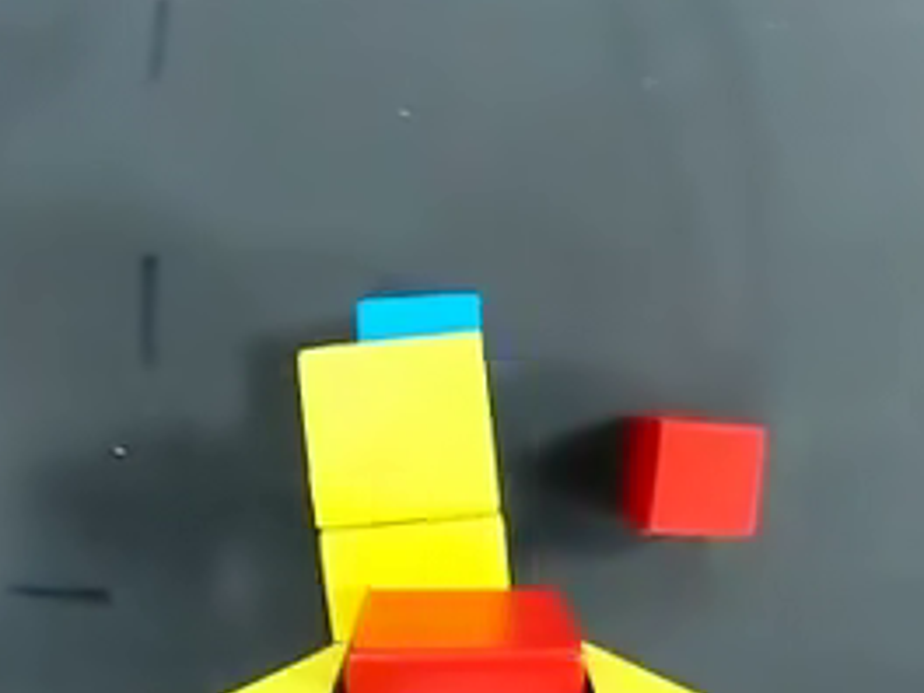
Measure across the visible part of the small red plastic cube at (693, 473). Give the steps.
Real size ≈ 2.9 cm
Endpoints: (689, 533), (697, 421)
Apparent size = √((697 - 689)² + (533 - 421)²) = 112 px
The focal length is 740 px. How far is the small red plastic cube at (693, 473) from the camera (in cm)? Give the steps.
Depth = focal length × real size / apparent size = 740 × 2.9 / 112 = 19.2 cm
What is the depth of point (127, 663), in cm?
20.0
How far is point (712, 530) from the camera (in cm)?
18.3
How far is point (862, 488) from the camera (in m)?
0.217
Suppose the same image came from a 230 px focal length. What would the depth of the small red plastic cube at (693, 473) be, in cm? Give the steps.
Depth = focal length × real size / apparent size = 230 × 2.9 / 112 = 6.0 cm
